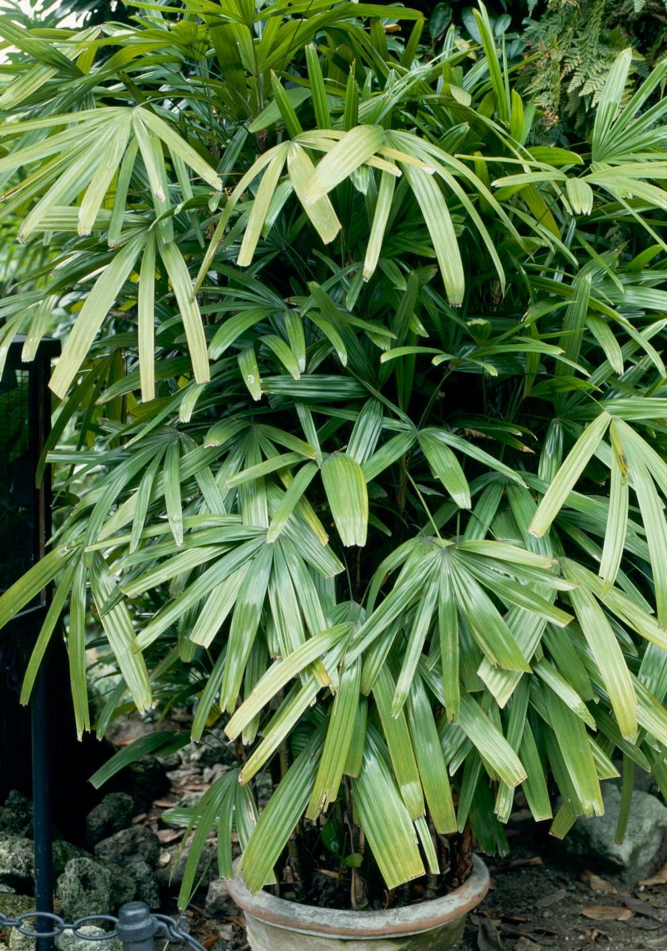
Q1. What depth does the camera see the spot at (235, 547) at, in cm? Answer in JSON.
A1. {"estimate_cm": 174.5}

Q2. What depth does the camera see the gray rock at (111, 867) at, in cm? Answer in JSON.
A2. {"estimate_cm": 222.5}

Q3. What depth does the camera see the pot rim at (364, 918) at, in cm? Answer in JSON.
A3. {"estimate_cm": 180.0}

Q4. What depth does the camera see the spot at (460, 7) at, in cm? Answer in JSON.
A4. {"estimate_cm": 249.3}

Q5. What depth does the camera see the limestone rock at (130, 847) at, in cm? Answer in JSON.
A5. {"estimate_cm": 234.6}

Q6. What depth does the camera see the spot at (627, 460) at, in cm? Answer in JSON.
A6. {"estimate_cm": 167.1}

